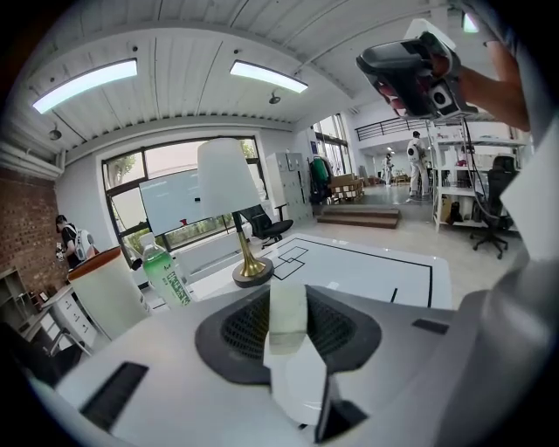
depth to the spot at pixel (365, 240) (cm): 193.7
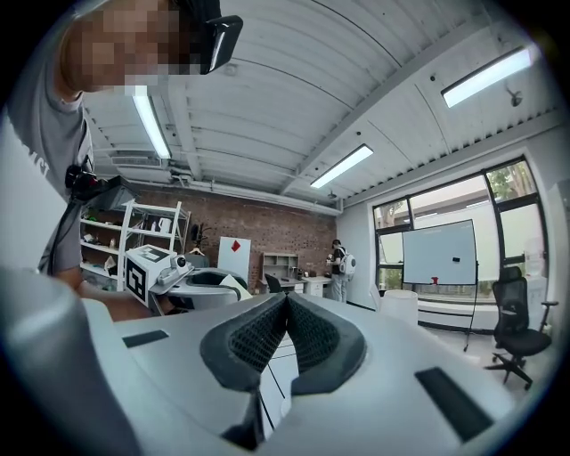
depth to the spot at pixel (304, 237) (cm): 351.7
